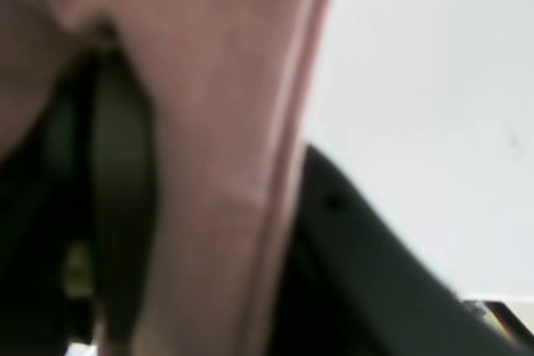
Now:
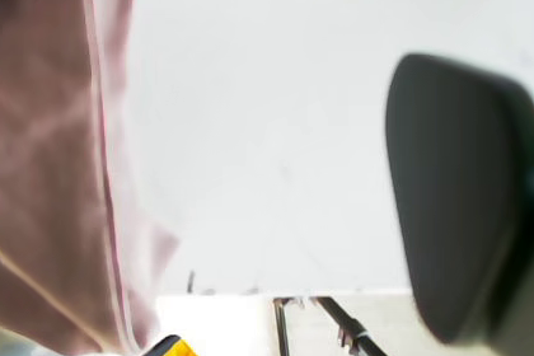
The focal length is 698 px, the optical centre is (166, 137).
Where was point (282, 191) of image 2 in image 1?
[516, 172]
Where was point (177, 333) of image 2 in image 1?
hidden
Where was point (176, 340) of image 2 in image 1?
hidden
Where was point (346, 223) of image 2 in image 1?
out of view
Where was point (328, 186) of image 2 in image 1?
out of view
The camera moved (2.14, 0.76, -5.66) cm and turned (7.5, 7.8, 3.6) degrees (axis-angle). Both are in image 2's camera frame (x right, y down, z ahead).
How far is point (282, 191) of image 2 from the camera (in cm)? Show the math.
In image 1: (516, 172)
Lens distortion: small
Without the rotation = (516, 172) rotated by (-7.5, -7.8, -3.6) degrees = (412, 242)
Shift in x = 412 − 282 = 130 px
Pixels from centre = 412 − 166 = 246 px
Depth = (focal length × move right − pixels from centre × move ahead) / shift = (698 × 2.14 − 246 × (-5.66)) / 130 = (1493.72 − (-1392.36)) / 130 = 2886.08 / 130 = 22.2 cm
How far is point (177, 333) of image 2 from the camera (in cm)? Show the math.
In image 1: hidden, so can't triangulate
Depth by eye ≈ 92.8 cm
